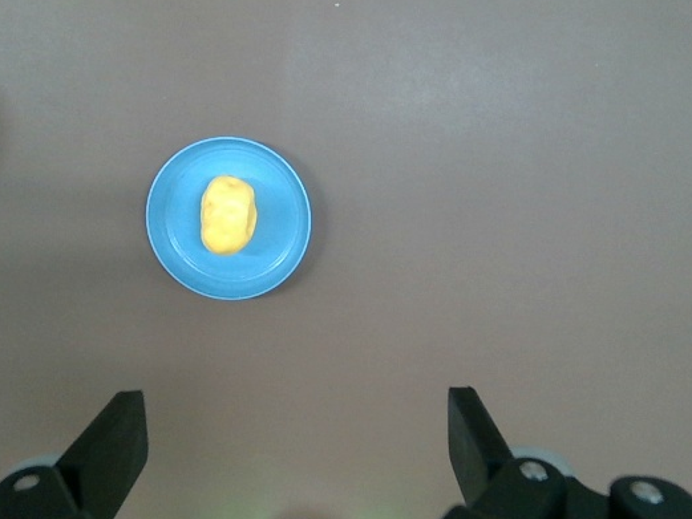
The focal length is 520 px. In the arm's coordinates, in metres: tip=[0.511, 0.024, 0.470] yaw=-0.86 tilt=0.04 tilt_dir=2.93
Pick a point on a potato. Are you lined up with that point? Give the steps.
Potato: pixel (227, 215)
Going straight down, the gripper lands at: (331, 204)
Gap right in the picture ≈ -0.118 m
Gap up in the picture ≈ -0.005 m
Picture right, in the arm's axes = (cos(yaw), sin(yaw)) = (cos(-0.86), sin(-0.86)) = (0.652, -0.758)
Picture up, in the arm's axes = (-sin(yaw), cos(yaw)) = (0.758, 0.652)
Move = gap right × picture right + gap up × picture up = -0.118 × (0.652, -0.758) + (-0.005) × (0.758, 0.652) = (-0.081, 0.086) m
New position = tip + move = (0.511, 0.024) + (-0.081, 0.086) = (0.430, 0.110) m
Length of the move = √((-0.081)² + 0.086²) = 0.118 m
Lined up (within 0.02 m)? 0.118 ≥ 0.02, so no
